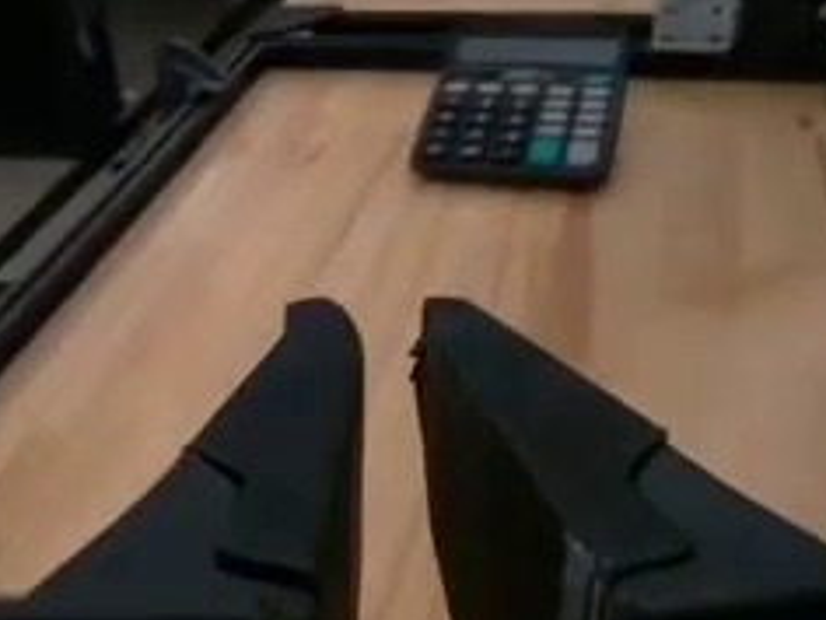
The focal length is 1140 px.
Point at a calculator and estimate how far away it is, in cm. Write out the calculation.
Location: (526, 99)
Edges: (431, 102), (620, 114)
Size in the image = √((620 − 431)² + (114 − 102)²) = 189 px
Real size ≈ 11.5 cm
Depth = focal length × real size ÷ size in the image = 1140 × 11.5 ÷ 189 = 69.4 cm
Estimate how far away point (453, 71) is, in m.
0.75
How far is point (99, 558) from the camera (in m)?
0.06
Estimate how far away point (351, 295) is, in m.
0.59
